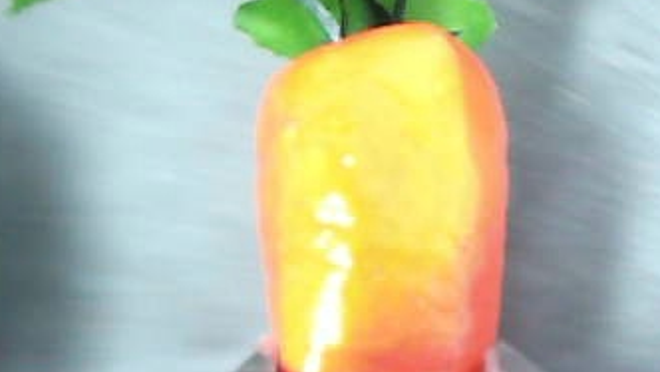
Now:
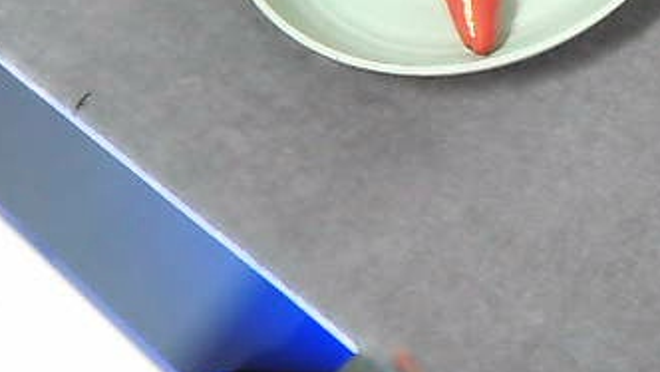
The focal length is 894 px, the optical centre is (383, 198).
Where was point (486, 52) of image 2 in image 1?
out of view
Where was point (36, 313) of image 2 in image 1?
out of view
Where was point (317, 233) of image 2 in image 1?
out of view
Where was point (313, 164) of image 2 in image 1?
out of view
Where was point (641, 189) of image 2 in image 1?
out of view
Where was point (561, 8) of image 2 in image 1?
out of view
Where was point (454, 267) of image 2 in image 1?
out of view
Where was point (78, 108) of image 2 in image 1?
out of view
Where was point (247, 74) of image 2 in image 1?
out of view
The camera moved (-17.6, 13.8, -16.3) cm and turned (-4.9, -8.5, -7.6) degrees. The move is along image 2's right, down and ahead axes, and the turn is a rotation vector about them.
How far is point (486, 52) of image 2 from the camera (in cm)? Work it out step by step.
In image 1: out of view, so can't triangulate
Estimated depth ≈ 34.1 cm
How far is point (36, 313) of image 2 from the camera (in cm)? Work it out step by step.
In image 1: out of view, so can't triangulate
Estimated depth ≈ 37.9 cm
